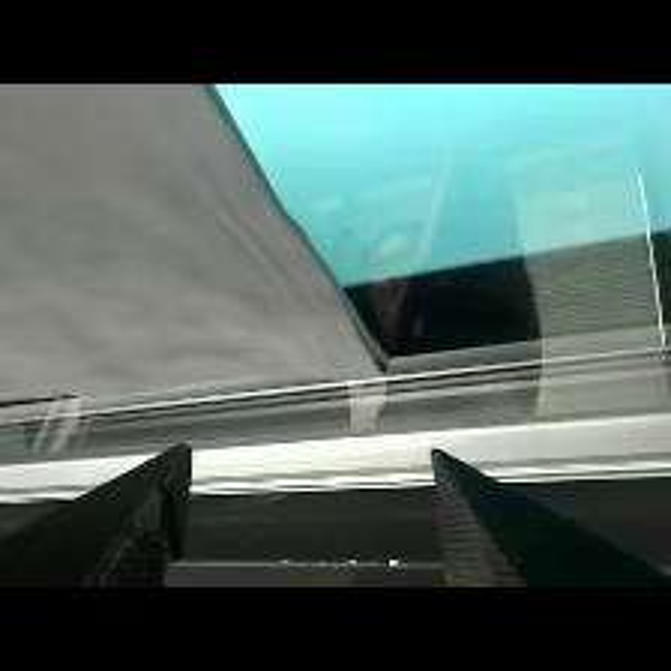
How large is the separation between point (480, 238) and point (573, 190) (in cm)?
2.9

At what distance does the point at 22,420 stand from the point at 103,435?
4.0 cm

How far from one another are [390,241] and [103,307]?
0.366 ft

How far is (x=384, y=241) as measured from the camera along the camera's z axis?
217 mm

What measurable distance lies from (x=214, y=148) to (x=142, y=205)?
0.034 metres

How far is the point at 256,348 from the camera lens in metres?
0.270

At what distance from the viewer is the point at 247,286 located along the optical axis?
0.241 metres

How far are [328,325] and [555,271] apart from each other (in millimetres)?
80

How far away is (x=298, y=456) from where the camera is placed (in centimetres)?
33.5

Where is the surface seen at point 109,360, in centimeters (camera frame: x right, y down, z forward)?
(-7.6, -0.5, 28.6)

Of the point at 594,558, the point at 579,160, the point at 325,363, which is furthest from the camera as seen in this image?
the point at 325,363

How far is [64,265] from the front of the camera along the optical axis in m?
0.239

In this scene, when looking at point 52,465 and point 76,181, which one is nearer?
point 76,181

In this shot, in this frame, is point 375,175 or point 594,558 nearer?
point 594,558

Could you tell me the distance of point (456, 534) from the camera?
0.172 m

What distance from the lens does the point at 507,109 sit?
0.176 meters

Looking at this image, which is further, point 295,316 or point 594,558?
point 295,316

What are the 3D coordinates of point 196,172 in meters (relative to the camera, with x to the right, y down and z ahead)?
(-0.028, -0.059, 0.203)

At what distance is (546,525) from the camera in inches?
5.61

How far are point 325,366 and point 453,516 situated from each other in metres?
0.111

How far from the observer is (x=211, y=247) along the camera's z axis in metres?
0.227

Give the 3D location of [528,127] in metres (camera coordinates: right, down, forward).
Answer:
(0.062, -0.064, 0.180)

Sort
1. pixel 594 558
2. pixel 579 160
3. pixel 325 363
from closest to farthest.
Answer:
1. pixel 594 558
2. pixel 579 160
3. pixel 325 363
